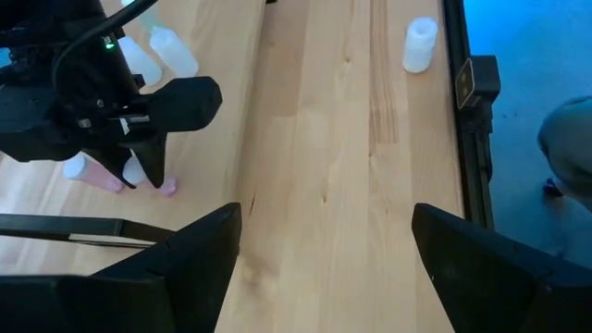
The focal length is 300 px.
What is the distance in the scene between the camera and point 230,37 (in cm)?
41.4

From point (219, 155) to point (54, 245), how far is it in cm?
27.7

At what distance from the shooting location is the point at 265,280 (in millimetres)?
328

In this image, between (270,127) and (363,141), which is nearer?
(363,141)

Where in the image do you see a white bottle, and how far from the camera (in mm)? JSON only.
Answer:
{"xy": [418, 43], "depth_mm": 336}

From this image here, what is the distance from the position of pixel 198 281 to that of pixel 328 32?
436 mm

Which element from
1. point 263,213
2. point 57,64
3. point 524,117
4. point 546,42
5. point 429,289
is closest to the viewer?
point 57,64

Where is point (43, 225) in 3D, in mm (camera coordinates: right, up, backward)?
(-168, -37, -195)

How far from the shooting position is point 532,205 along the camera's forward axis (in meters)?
1.030

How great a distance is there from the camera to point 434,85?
37.3 cm

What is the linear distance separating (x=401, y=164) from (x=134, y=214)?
0.313 m

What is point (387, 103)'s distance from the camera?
376mm

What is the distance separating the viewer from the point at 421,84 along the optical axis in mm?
377

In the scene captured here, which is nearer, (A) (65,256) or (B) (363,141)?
(B) (363,141)

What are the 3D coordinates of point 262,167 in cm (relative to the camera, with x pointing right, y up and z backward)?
(-4.6, 0.2, -38.0)

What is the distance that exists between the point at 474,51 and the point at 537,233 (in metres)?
0.806

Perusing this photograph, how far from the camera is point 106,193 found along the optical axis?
363 mm

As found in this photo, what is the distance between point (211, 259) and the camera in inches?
3.19
